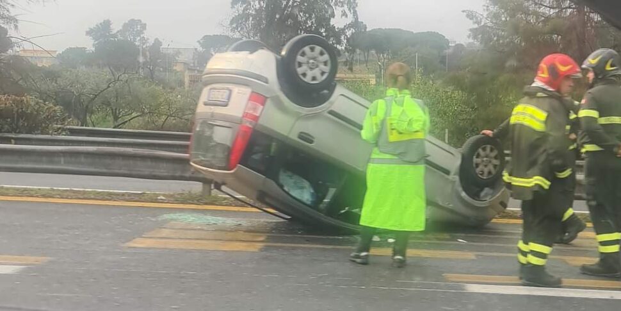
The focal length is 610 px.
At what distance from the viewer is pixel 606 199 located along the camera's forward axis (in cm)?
484

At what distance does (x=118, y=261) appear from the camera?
4.98 m

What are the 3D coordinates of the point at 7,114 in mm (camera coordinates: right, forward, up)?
(-7913, 16000, 1069)

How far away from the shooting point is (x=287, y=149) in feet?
18.1

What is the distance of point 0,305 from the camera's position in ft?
12.8

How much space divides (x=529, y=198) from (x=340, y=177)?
1851 millimetres

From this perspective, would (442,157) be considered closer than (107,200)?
Yes

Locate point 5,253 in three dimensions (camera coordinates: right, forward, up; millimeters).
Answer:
(-2549, 5121, -818)

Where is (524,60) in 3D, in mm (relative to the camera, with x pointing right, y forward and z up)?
(5650, 16172, 2500)

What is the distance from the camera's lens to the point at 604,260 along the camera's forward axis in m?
4.88

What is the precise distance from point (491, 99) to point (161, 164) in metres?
11.5

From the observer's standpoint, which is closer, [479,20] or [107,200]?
[107,200]

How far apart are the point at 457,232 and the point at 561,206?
196 cm

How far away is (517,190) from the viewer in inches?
180

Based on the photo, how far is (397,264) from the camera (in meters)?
5.03

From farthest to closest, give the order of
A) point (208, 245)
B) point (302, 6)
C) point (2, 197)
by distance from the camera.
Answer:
point (302, 6) > point (2, 197) > point (208, 245)

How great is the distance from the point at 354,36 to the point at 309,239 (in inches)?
691

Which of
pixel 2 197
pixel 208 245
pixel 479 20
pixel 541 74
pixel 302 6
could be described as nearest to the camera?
pixel 541 74

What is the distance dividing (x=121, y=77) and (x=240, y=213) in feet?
71.7

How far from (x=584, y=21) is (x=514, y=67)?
213 cm

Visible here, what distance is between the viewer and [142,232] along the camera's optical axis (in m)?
6.02

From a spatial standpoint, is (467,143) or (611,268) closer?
(611,268)

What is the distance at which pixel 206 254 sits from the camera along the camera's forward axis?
17.3 feet
